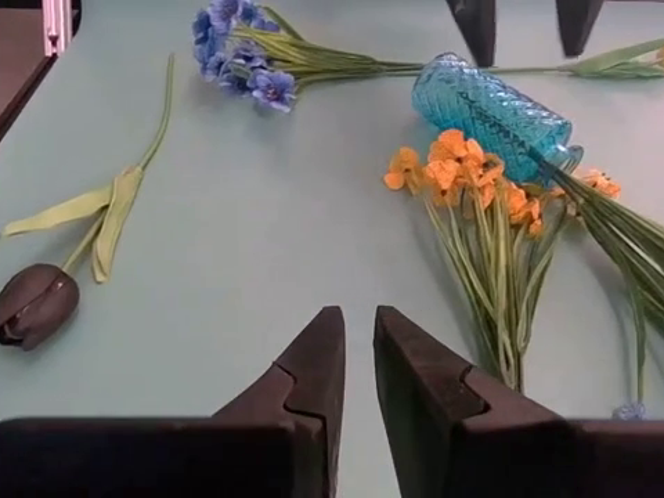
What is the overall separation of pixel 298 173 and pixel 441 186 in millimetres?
107

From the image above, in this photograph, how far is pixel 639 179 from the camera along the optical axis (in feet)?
1.171

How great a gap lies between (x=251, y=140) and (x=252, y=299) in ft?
0.503

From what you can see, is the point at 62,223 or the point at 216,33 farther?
the point at 216,33

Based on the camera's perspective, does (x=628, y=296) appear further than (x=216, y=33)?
No

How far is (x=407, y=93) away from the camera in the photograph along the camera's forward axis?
16.46 inches

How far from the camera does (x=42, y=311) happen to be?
0.729 feet

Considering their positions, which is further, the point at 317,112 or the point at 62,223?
the point at 317,112

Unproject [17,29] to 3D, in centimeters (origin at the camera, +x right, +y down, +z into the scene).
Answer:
(-158.7, -110.6, 218.6)

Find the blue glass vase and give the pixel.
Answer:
[494, 112]

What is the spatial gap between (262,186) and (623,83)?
0.381 metres

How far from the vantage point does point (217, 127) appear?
1.210 ft

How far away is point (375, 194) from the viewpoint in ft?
1.080

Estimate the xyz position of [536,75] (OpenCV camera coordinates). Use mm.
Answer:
(204, -174, 452)

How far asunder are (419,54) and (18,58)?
229.1 centimetres

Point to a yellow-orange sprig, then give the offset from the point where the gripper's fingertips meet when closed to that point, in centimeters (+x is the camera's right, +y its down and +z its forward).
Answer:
(465,169), offset (8.1, -7.1, 19.0)

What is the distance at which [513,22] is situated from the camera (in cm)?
51.3

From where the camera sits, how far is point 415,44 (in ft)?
1.534

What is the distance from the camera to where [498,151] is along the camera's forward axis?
1.088ft
